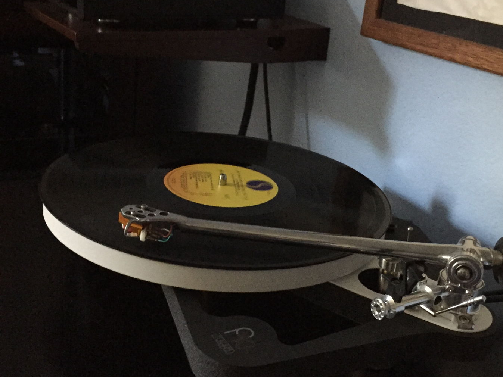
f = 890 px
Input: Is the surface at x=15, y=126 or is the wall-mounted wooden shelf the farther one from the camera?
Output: The surface at x=15, y=126.
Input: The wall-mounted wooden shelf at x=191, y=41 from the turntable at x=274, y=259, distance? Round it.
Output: About 32 cm.
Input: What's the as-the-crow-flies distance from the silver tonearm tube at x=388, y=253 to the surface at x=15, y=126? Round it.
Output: That's roughly 60 cm.
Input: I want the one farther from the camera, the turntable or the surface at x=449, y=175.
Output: The surface at x=449, y=175 is further.
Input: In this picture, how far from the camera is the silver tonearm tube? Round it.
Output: The silver tonearm tube sits about 69 cm away.
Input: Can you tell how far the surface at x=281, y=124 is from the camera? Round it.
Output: The depth is 112 cm.
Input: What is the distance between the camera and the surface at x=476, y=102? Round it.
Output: 85 cm from the camera.
